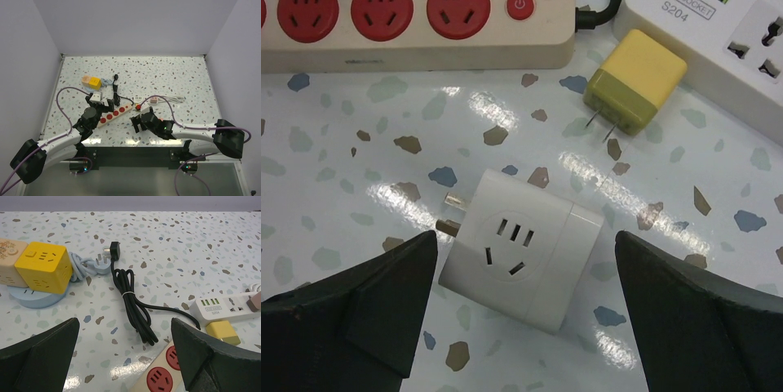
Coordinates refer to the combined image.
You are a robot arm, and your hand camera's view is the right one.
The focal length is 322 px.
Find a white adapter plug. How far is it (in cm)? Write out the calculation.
Pixel: (518, 249)
Edge pixels: (496, 310), (546, 192)
Span in pixels = sqrt((546 - 496)**2 + (310 - 192)**2) = 128 px
Actual span ~ 5.7 cm
Depth = focal length * actual span / span in pixels = 322 * 5.7 / 128 = 14.3 cm
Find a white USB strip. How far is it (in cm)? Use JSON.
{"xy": [718, 37], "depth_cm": 16.9}
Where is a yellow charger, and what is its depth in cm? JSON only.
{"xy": [635, 82], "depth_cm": 17.5}
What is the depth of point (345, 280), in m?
0.088
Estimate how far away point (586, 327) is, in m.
0.196
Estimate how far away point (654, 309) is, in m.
0.104
